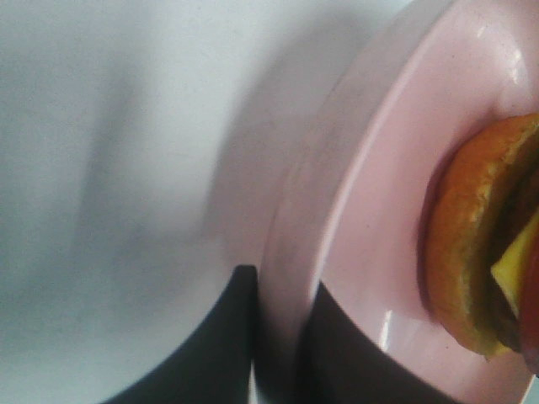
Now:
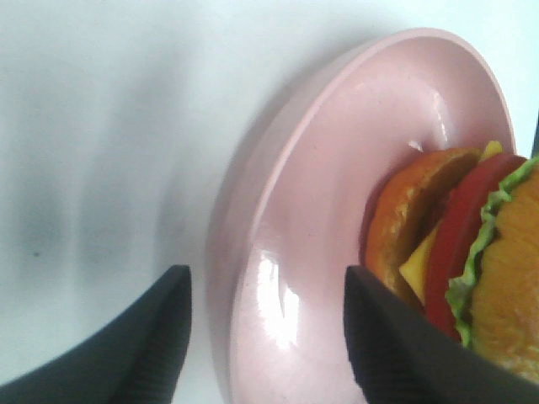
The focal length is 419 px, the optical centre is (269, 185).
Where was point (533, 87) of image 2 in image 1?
hidden
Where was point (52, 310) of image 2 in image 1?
[23, 391]
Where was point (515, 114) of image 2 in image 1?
hidden
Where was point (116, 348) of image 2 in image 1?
on the gripper
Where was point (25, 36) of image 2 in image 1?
out of view
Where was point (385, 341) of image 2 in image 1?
on the gripper
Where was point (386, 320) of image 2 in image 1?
on the gripper
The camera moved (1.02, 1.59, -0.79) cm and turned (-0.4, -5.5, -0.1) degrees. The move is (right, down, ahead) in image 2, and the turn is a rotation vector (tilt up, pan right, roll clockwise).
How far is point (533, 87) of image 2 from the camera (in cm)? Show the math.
Match in image 1: hidden, so can't triangulate
Depth by eye ≈ 33.4 cm
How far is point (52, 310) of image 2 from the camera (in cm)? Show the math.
Match in image 1: (23, 391)
Lens distortion: small
Without the rotation = (23, 391) rotated by (0.4, 5.5, 0.1) degrees = (75, 377)
Shift in y = 377 - 310 = 67 px
Pixels from centre = 377 - 185 = 192 px
Depth = (focal length × move down - pixels from centre × move ahead) / shift = (419 × 1.59 - 192 × (-0.79)) / 67 = (666.21 - (-151.68)) / 67 = 817.89 / 67 = 12.2 cm
